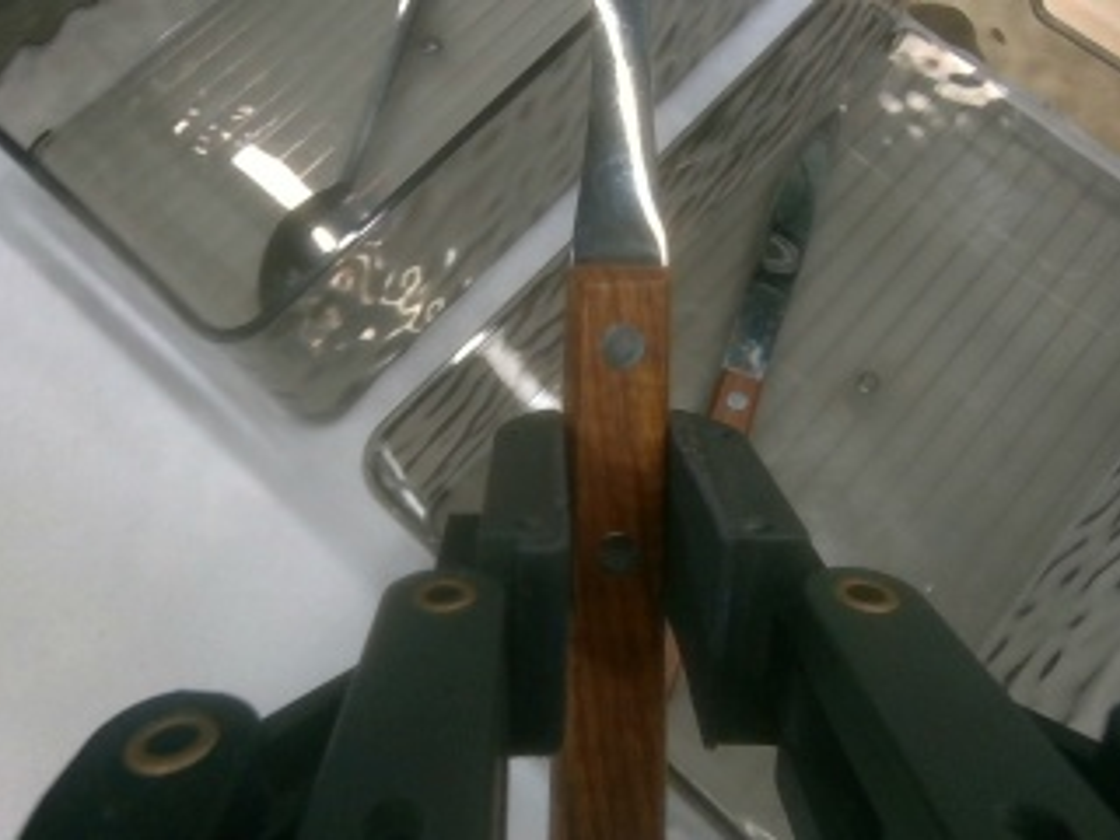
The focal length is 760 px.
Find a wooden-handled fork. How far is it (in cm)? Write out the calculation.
Pixel: (614, 404)
Edge pixels: (566, 419), (667, 421)
Size in pixels = sqrt((667 - 566)^2 + (421 - 419)^2) = 101 px
Actual size: about 1.2 cm
Distance from the camera = focal length * actual size / size in pixels = 760 * 1.2 / 101 = 9.0 cm
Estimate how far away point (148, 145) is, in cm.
26.3
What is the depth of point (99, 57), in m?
0.272
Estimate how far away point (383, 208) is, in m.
0.174
